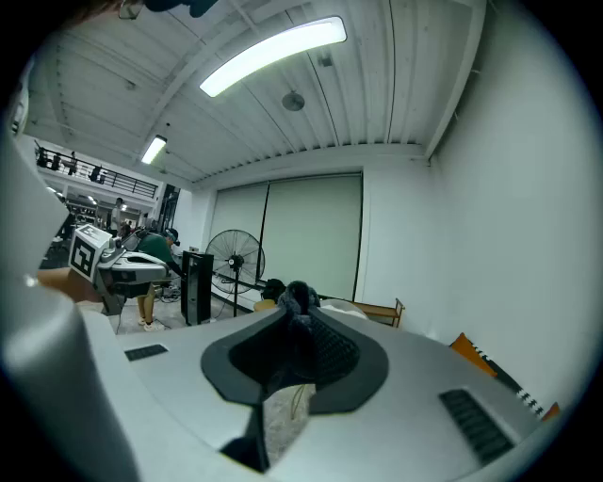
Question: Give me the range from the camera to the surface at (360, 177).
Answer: 81 in

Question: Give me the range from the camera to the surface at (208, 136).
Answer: 69 in

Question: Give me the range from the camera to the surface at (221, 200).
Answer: 130 in

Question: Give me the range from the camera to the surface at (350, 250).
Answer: 79 in

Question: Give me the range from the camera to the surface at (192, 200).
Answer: 140 in

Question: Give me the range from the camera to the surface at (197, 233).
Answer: 126 in

